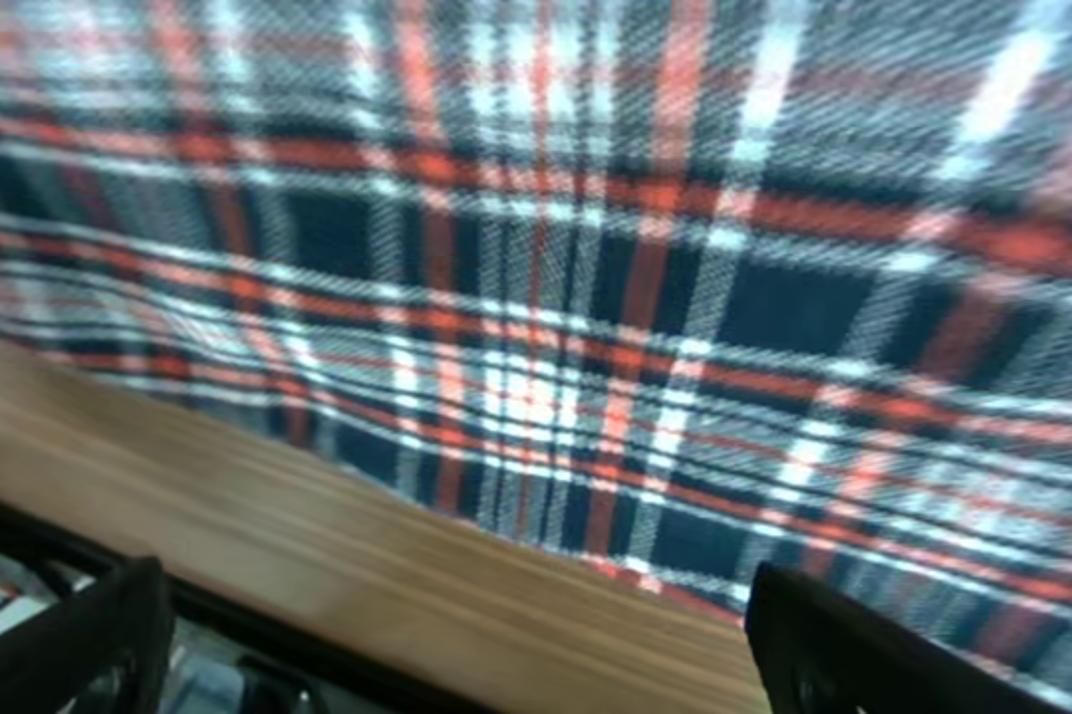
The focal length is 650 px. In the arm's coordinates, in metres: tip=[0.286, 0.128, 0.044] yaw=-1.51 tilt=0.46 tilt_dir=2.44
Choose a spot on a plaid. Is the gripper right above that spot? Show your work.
Plaid: at (646, 266)
Where the gripper would land: (558, 362)
Gap right in the image ~ 0.014 m
Gap up in the image ~ 0.027 m
Image right, in the arm's axes = (cos(yaw), sin(yaw)) = (cos(-1.51), sin(-1.51)) = (0.061, -0.998)
Image up, in the arm's axes = (-sin(yaw), cos(yaw)) = (0.998, 0.061)
Move = gap right * image right + gap up * image up = 0.014 * (0.061, -0.998) + 0.027 * (0.998, 0.061) = (0.028, -0.012) m
New position = tip + move = (0.286, 0.128) + (0.028, -0.012) = (0.314, 0.116) m
Distance to move = sqrt(0.028**2 + (-0.012)**2) = 0.030 m
Lined up (within 0.02 m)? 0.030 >= 0.02, so no
